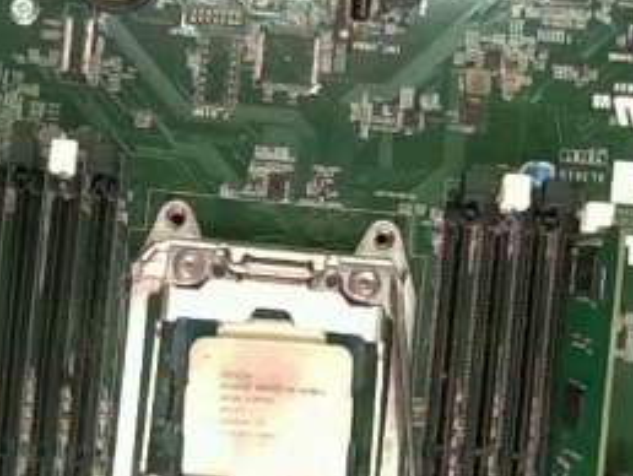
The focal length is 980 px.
the cpu at (261,408) depth value	9.9 inches.
measured depth of the motherboard at (393,99)	10.5 inches.
depth at the spot at (128,322)	10.1 inches.
sensor-to-spot at (160,452) distance	10.0 inches.
